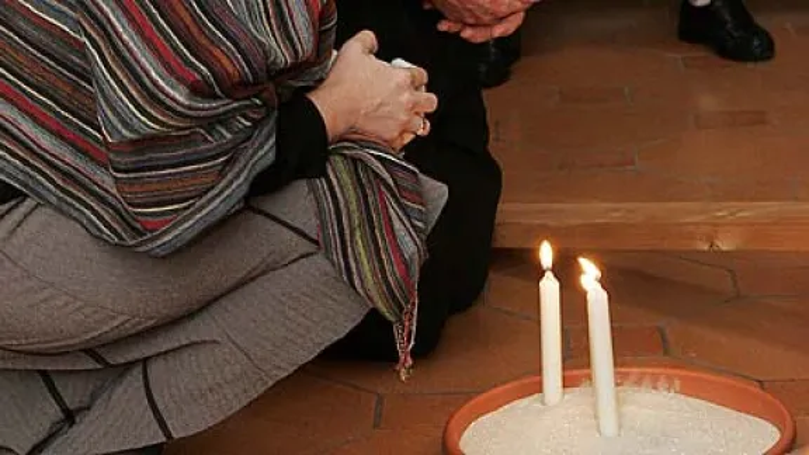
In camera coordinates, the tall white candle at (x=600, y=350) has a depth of 2.45 metres.
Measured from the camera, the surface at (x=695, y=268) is 3.50 metres away.
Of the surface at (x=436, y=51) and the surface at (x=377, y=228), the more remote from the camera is the surface at (x=436, y=51).
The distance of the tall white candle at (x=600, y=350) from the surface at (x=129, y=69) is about 0.56 metres.
